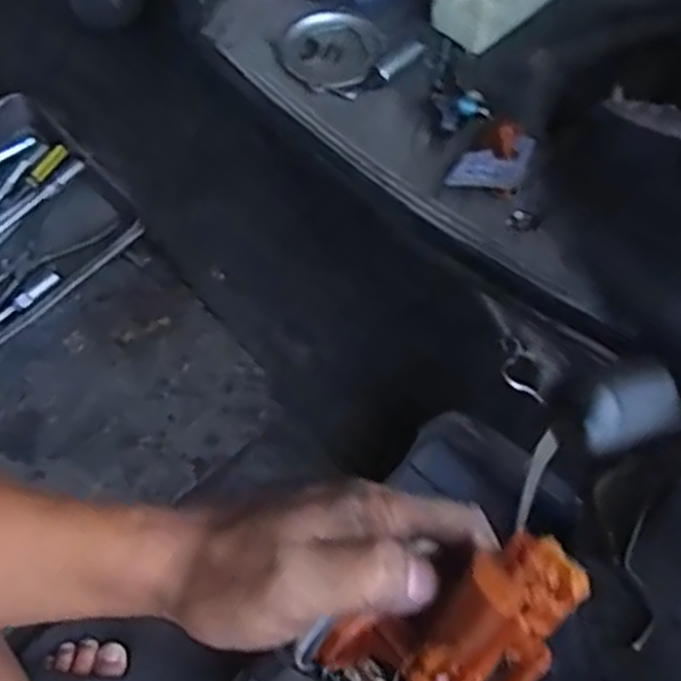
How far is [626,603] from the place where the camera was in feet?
2.40

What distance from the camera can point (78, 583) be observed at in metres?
0.29

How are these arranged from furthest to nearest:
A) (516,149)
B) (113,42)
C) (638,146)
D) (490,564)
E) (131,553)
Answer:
1. (113,42)
2. (516,149)
3. (638,146)
4. (131,553)
5. (490,564)

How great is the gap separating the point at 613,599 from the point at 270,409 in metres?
0.38

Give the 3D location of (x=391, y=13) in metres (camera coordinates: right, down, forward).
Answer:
(0.043, -0.279, 0.713)

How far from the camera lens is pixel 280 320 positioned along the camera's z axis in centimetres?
88.0

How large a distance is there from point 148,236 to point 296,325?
0.19 metres

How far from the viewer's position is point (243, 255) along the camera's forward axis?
2.941 ft

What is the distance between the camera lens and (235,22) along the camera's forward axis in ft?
2.37

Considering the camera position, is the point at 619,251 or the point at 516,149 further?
the point at 516,149

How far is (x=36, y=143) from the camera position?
36.13 inches

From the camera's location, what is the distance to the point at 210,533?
287mm

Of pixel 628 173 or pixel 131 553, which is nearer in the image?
pixel 131 553

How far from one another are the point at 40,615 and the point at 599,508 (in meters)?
0.63

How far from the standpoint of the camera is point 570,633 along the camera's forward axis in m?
0.74

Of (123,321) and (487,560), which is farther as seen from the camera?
(123,321)

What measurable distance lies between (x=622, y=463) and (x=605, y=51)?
38.7 centimetres

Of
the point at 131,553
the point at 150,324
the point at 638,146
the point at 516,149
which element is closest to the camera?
the point at 131,553

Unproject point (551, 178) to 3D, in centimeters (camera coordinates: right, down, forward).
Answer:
(15.1, -11.4, 58.6)

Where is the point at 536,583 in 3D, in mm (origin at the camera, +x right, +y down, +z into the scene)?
(65, 81, 258)

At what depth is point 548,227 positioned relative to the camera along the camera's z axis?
57.0 centimetres

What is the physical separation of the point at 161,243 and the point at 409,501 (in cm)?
64.5

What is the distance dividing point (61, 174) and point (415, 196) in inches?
18.33
